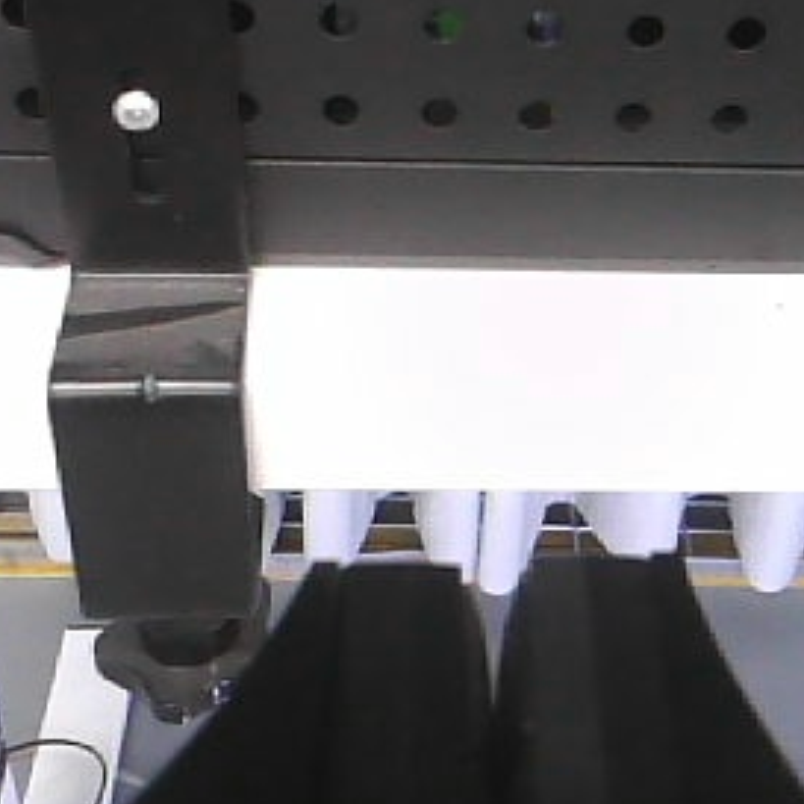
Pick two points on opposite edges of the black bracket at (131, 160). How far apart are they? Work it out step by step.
True span ≈ 3.0 cm
Endpoints: (58, 167), (243, 151)
Span in pixels = √((243 − 58)² + (167 − 151)²) = 186 px
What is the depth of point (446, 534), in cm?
125.3
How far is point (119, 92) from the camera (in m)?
0.23
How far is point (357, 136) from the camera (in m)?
0.25
